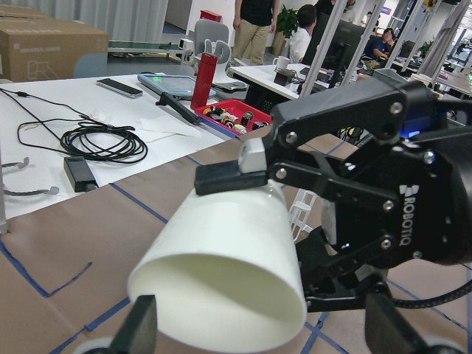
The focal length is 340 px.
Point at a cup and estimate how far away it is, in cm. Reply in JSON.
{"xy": [220, 271], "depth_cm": 22.2}
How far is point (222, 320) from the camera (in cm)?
21.1
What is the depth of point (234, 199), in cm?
21.6
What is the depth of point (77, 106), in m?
1.007
